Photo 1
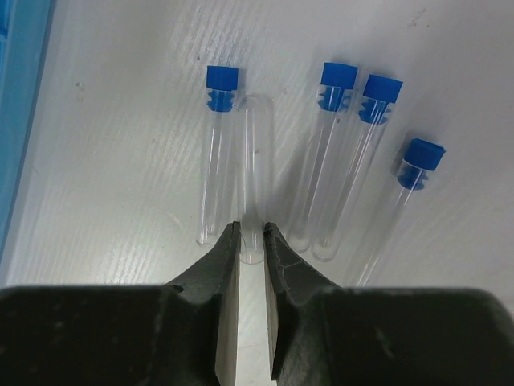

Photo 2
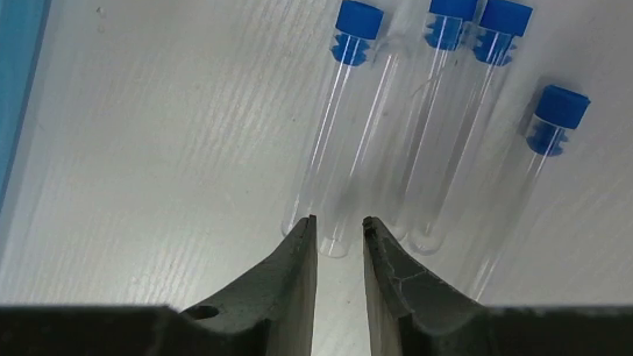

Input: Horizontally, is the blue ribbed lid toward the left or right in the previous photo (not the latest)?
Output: Right
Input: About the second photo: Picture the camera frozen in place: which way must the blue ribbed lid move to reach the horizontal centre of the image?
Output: Left
